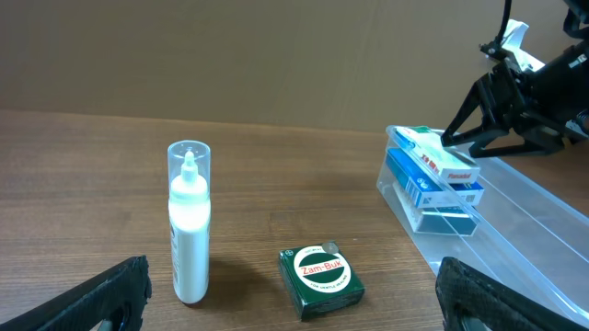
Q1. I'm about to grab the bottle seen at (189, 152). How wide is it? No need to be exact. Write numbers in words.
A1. Three centimetres

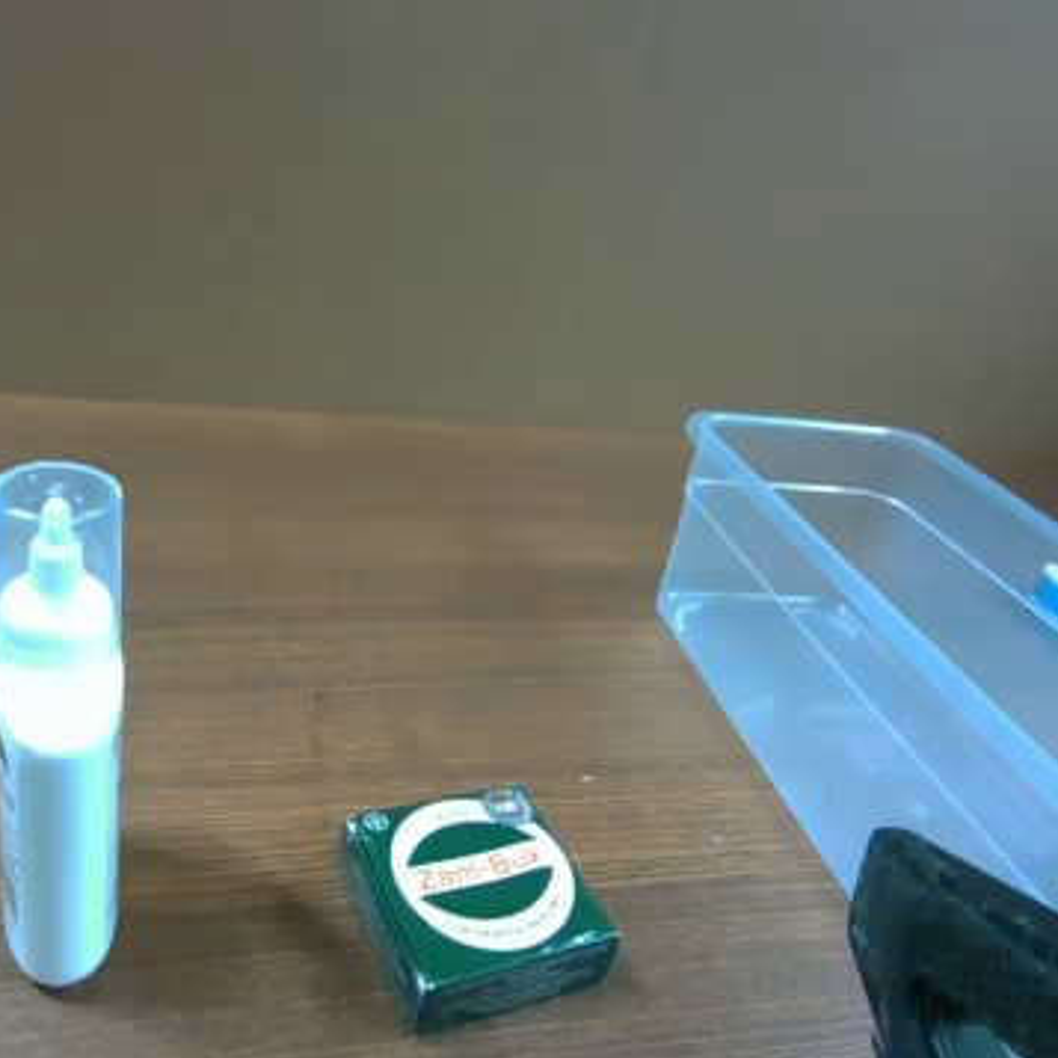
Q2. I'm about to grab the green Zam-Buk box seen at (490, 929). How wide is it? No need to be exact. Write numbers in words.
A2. Six centimetres

